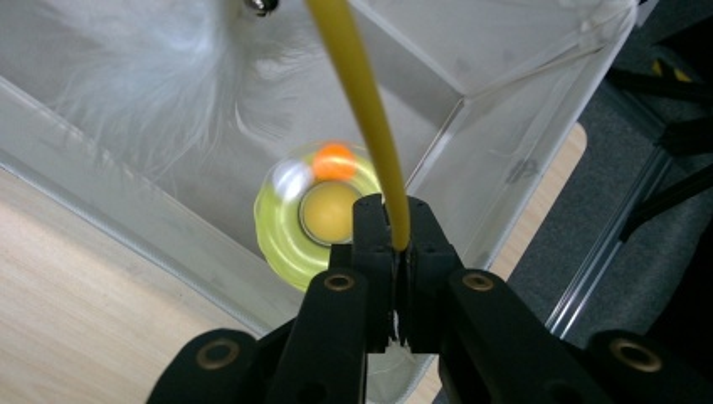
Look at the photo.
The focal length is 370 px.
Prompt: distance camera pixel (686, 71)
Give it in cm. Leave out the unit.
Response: 119.4

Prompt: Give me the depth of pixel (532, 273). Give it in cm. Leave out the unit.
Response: 112.9

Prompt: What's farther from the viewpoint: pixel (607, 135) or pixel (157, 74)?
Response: pixel (607, 135)

